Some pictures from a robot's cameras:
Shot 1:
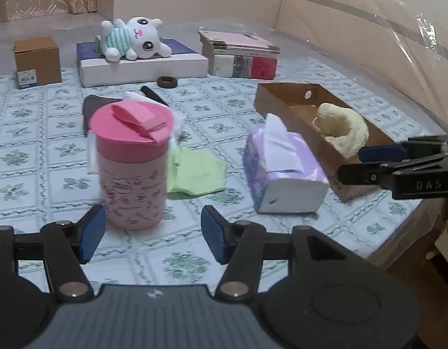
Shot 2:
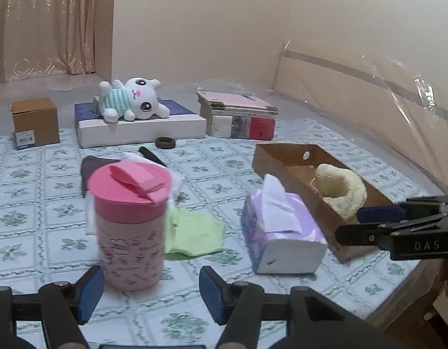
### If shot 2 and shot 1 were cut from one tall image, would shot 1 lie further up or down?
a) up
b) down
b) down

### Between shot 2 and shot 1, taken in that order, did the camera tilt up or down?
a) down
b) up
a) down

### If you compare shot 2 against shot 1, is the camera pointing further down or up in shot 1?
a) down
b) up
a) down

